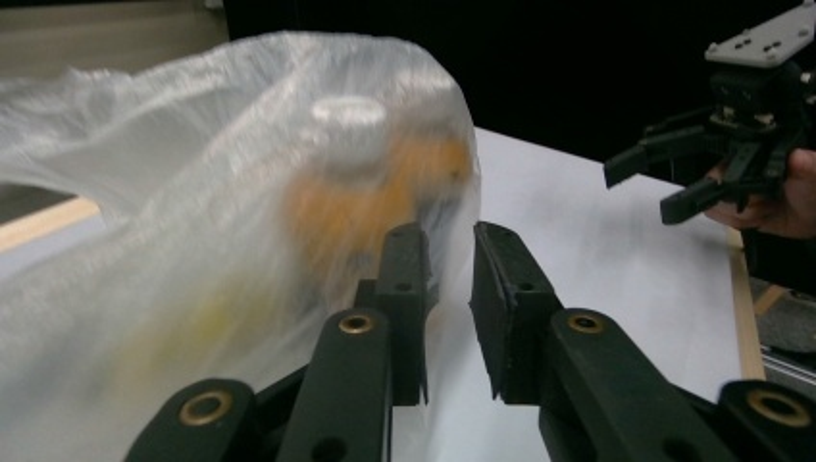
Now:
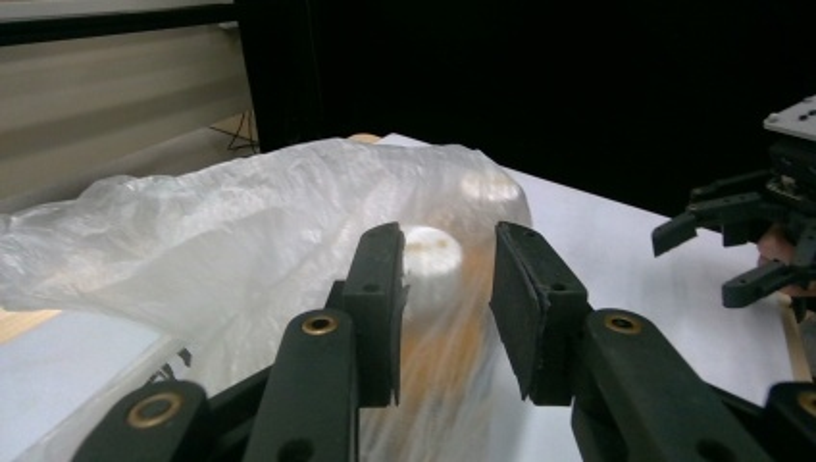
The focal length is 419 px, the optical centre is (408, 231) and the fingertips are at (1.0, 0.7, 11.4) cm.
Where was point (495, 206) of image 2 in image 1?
[426, 88]
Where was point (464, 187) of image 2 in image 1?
[396, 71]
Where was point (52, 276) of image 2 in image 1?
[9, 147]
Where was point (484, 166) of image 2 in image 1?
[418, 56]
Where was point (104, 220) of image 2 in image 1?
[60, 101]
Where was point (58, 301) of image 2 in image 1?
[14, 168]
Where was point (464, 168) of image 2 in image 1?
[398, 52]
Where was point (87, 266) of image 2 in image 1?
[42, 140]
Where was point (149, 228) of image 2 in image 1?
[104, 113]
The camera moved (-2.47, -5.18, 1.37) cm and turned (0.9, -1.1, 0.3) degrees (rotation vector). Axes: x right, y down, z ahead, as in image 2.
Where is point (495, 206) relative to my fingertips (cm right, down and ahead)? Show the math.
Match in image 1: (426, 88)
Lens distortion: small
Without the rotation = (426, 88) rotated by (-0.9, 1.1, -0.3) degrees = (433, 95)
Parallax in y = 95 - 206 = -111 px
Pixels from centre = 95 - 231 = -136 px
Depth = (focal length * move down - pixels from centre * move ahead) / parallax = (419 * (-5.18) - (-136) * 1.37) / (-111) = (-2170.42 - (-186.32)) / (-111) = -1984.1 / (-111) = 17.9 cm
Right of the camera = (x - centre x) * depth / focal length = (495 - 408) * 17.9 / 419 = 3.7 cm
Down from the camera = (y - centre y) * depth / focal length = (206 - 231) * 17.9 / 419 = -1.1 cm
From the fingertips = (right, down, depth) - fingertips = (3.7, -1.1, 17.9) - (1.0, 0.7, 11.4) = (2.7, -1.8, 6.5) cm
Between the fingers? no
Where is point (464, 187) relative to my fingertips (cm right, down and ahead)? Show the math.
Match in image 1: (396, 71)
Lens distortion: small
Without the rotation = (396, 71) rotated by (-0.9, 1.1, -0.3) degrees = (403, 79)
Parallax in y = 79 - 187 = -108 px
Pixels from centre = 79 - 231 = -152 px
Depth = (focal length * move down - pixels from centre * move ahead) / parallax = (419 * (-5.18) - (-152) * 1.37) / (-108) = (-2170.42 - (-208.24)) / (-108) = -1962.18 / (-108) = 18.2 cm
Right of the camera = (x - centre x) * depth / focal length = (464 - 408) * 18.2 / 419 = 2.4 cm
Down from the camera = (y - centre y) * depth / focal length = (187 - 231) * 18.2 / 419 = -1.9 cm
From the fingertips = (right, down, depth) - fingertips = (2.4, -1.9, 18.2) - (1.0, 0.7, 11.4) = (1.4, -2.6, 6.8) cm
Between the fingers? no
